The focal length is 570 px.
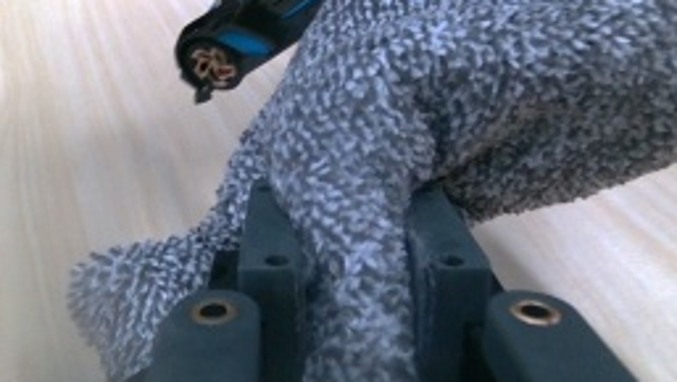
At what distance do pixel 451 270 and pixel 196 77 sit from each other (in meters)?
0.154

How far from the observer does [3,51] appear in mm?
375

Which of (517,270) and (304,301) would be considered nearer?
(304,301)

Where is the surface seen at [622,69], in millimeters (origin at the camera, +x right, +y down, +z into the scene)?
(40, -17, 84)

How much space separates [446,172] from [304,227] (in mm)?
26

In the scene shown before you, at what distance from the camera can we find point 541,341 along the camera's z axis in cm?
6.6

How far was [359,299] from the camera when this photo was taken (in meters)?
0.079

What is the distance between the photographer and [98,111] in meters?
0.308

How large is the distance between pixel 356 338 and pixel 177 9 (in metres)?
0.327

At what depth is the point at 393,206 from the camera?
0.280ft

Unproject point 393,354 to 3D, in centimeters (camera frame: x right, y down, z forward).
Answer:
(0.7, 2.1, 7.6)

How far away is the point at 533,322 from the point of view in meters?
0.069

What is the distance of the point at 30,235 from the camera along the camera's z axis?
26.0cm

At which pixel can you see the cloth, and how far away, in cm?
[525,69], 8.5 cm

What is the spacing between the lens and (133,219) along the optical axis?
25.2 cm

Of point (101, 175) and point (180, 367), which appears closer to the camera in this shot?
point (180, 367)

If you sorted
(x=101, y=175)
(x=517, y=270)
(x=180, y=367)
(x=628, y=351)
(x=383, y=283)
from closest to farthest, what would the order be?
(x=180, y=367) → (x=383, y=283) → (x=628, y=351) → (x=517, y=270) → (x=101, y=175)

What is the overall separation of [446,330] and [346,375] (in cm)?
1.4
